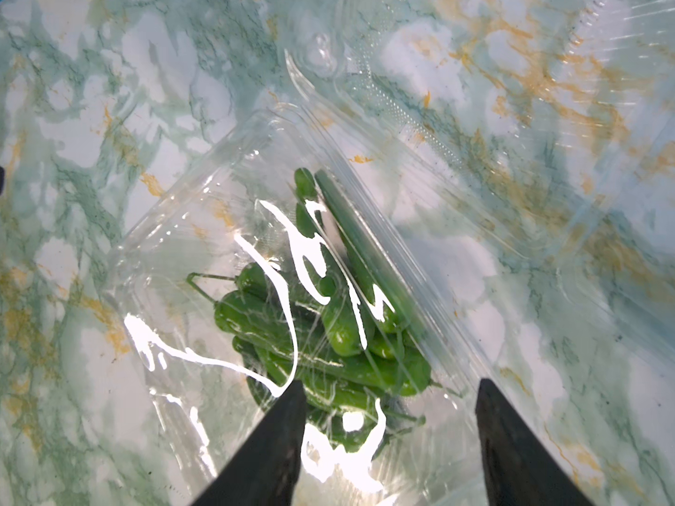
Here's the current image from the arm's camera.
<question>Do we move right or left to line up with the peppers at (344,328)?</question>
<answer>left</answer>
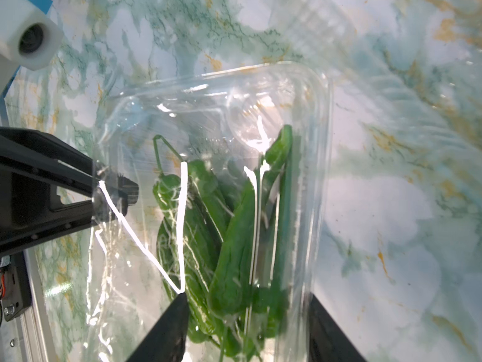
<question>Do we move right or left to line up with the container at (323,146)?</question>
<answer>right</answer>
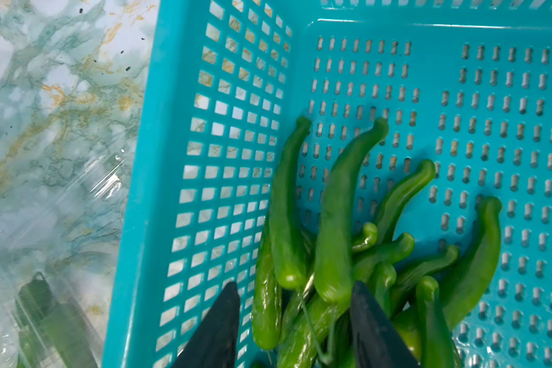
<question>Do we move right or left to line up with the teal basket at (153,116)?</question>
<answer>left</answer>
